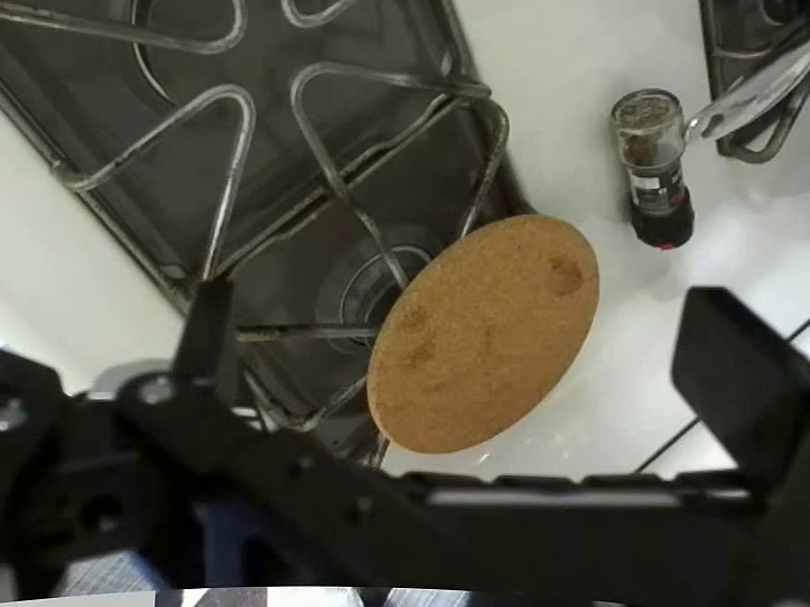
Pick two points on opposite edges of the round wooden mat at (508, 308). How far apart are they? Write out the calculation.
True size ≈ 17.8 cm
Opposite edges: (383, 434), (581, 235)
Size in pixels = √((581 − 383)² + (434 − 235)²) = 281 px
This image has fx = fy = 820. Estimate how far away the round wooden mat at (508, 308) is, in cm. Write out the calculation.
Distance from the camera = focal length × true size ÷ size in pixels = 820 × 17.8 ÷ 281 = 51.9 cm
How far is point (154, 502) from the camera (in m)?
0.113
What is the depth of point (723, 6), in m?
0.549
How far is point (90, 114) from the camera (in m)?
0.398
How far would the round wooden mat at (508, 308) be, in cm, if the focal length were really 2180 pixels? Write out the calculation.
Distance from the camera = focal length × true size ÷ size in pixels = 2180 × 17.8 ÷ 281 = 138.1 cm
